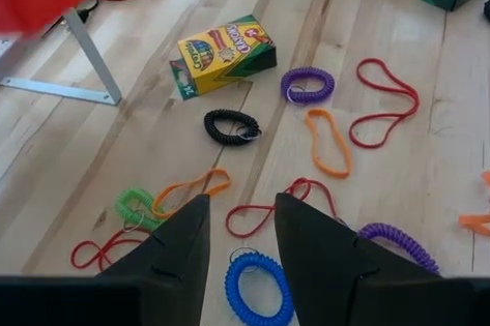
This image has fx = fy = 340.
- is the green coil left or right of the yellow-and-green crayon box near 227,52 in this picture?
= left
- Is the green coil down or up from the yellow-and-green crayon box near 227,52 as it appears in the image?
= down
